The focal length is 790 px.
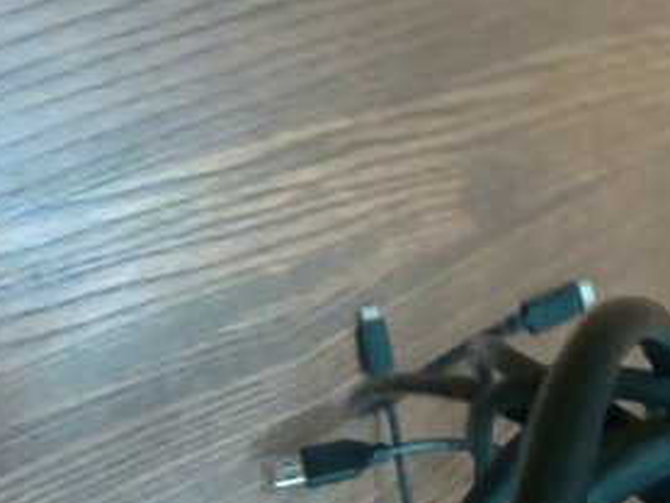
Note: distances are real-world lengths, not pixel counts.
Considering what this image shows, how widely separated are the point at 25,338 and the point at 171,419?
61mm

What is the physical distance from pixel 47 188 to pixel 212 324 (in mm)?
79

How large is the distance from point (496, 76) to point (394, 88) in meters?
0.060

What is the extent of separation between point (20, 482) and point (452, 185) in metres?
0.221

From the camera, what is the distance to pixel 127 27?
329 millimetres

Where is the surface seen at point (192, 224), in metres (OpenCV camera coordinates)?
(-0.055, -0.010, 0.332)

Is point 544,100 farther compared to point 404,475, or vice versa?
point 544,100

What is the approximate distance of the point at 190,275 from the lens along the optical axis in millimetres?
329

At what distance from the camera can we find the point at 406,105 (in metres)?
0.375

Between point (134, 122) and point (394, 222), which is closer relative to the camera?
point (134, 122)

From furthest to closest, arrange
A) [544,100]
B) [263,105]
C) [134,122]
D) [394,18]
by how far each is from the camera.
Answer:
1. [544,100]
2. [394,18]
3. [263,105]
4. [134,122]

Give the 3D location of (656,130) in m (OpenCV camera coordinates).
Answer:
(0.186, -0.071, 0.439)

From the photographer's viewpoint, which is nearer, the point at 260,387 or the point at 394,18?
the point at 260,387

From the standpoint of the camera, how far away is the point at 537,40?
1.344ft

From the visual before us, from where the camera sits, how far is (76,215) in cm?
31.5

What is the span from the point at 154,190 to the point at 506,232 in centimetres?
17.0

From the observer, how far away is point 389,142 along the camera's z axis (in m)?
0.370

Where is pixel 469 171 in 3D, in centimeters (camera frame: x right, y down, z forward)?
(6.7, -3.9, 38.6)

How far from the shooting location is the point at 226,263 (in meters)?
0.336

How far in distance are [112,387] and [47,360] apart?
0.99 inches

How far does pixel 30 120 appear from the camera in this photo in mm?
312

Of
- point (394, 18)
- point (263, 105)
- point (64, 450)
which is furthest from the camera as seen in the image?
point (394, 18)

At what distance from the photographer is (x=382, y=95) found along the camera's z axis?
370 millimetres
